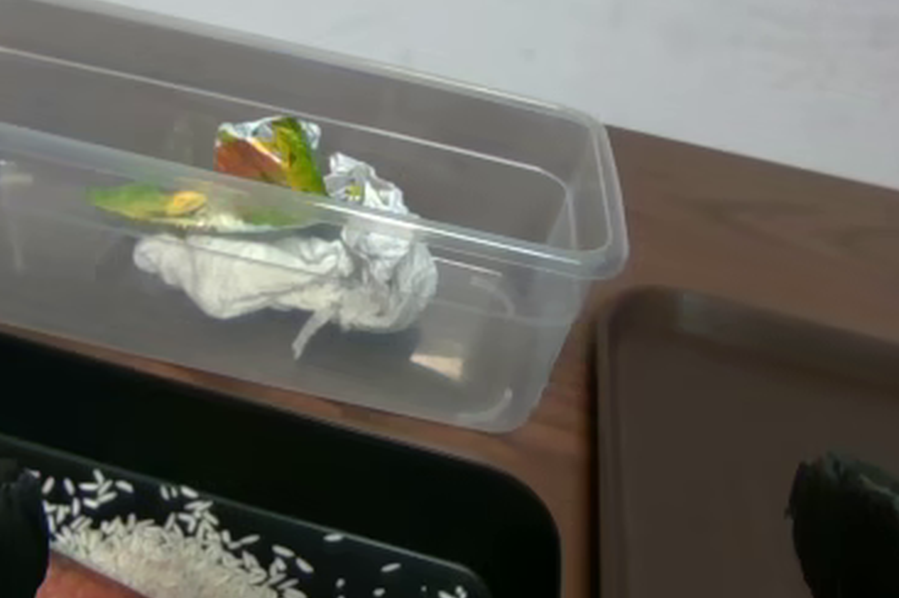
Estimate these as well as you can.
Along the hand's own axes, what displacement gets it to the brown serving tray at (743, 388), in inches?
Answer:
right 6.3, down 6.7 and forward 9.4
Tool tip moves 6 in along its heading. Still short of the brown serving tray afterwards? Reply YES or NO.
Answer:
YES
